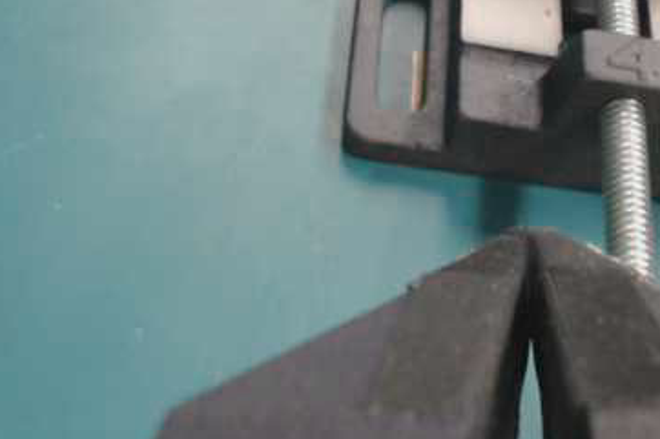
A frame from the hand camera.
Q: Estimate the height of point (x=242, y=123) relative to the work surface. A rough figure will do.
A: 0cm.
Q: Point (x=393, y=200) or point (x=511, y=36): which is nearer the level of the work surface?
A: Point (x=393, y=200).
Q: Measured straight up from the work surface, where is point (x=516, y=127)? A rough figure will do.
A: 3cm.
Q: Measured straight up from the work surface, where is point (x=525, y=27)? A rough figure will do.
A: 3cm.
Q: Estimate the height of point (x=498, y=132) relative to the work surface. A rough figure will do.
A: 2cm.
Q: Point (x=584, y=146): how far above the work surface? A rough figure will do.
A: 2cm.
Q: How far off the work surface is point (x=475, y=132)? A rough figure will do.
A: 2cm.
